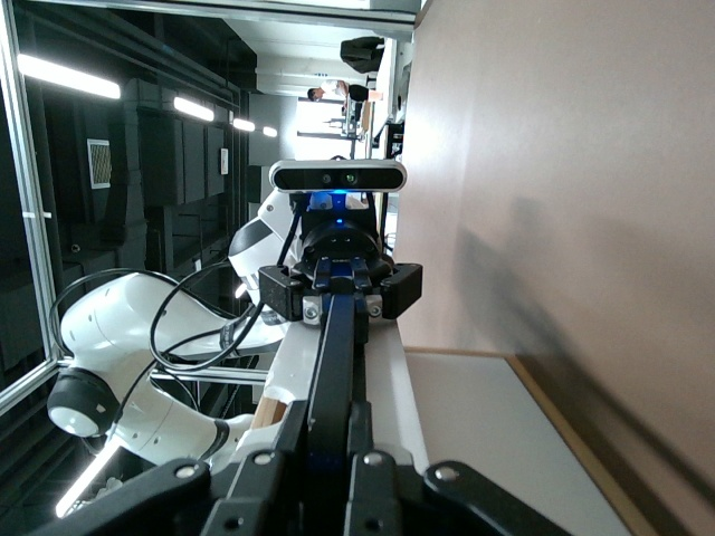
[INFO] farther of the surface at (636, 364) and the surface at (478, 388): surface at (478, 388)
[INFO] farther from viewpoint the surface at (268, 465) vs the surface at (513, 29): surface at (513, 29)
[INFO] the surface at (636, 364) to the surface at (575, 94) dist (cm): 19.3
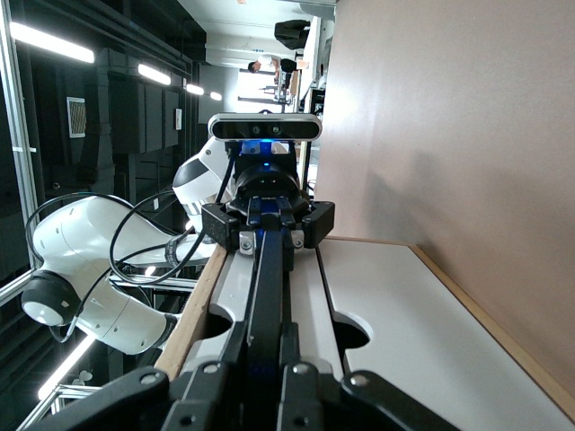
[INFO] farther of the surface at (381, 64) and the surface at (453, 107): surface at (381, 64)
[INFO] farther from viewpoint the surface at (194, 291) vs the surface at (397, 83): surface at (397, 83)
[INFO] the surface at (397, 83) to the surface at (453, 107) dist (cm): 18.4
